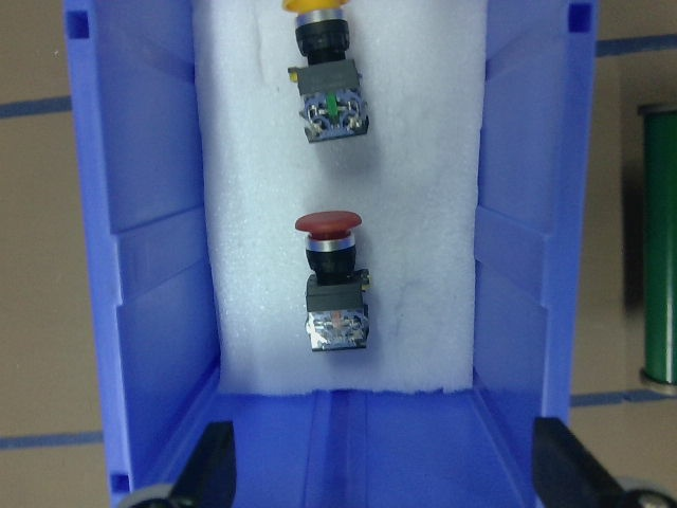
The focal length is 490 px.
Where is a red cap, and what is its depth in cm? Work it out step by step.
Position in the image: (323, 224)
Edges: (295, 225), (359, 225)
Size in the image = 359 − 295 = 64 px
Physical size ≈ 3.6 cm
Distance from the camera = focal length × physical size / size in the image = 490 × 3.6 / 64 = 27.6 cm
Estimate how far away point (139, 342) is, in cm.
22.7
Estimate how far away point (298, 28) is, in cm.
25.8
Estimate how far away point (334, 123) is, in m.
0.27
